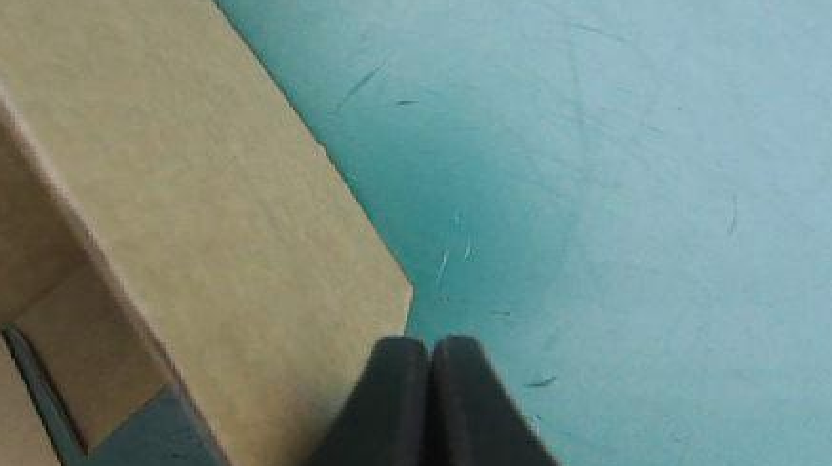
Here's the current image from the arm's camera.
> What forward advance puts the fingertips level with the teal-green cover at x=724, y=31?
0.161 meters.
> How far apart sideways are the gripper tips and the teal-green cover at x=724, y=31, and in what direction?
Right by 0.085 meters.
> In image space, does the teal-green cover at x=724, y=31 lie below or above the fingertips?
Above.
